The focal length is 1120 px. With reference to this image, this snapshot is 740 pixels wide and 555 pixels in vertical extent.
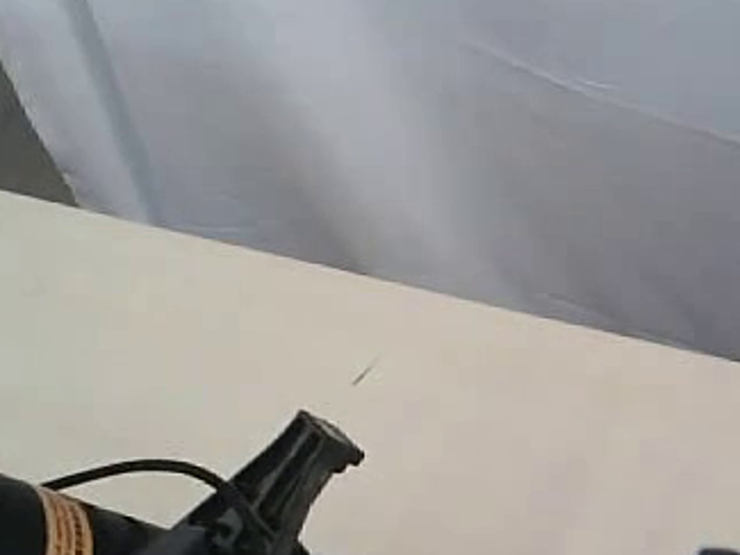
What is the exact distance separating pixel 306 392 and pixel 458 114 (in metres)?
0.403

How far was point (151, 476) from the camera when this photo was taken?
0.613m

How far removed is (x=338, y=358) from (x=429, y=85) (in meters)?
0.379

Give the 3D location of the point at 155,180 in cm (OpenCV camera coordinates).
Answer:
(-22.9, -10.3, 122.4)

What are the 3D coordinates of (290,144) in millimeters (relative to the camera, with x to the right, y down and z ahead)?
(-75, -126, 1082)

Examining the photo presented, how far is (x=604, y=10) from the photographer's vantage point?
0.822m

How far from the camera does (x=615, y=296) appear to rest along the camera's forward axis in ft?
3.361

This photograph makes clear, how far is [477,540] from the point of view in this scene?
1.801 feet

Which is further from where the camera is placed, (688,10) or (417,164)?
(417,164)

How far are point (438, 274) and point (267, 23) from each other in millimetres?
296

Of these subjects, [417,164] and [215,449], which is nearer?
[215,449]

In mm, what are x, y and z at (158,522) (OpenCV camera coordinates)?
(-111, 129, 592)

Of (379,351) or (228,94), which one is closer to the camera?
(379,351)

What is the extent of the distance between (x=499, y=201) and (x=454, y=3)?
0.197 meters

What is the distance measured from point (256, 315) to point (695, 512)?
288 mm

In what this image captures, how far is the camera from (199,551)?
111mm

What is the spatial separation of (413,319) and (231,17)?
45.1 cm

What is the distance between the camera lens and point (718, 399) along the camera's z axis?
1.910 ft

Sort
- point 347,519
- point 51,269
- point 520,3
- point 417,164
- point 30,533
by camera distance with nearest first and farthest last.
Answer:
point 30,533, point 347,519, point 51,269, point 520,3, point 417,164

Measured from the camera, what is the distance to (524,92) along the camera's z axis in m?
0.913

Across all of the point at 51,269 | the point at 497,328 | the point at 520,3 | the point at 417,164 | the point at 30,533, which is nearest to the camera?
the point at 30,533

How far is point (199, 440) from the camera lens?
62.5 centimetres

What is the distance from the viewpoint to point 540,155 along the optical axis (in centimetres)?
94.9
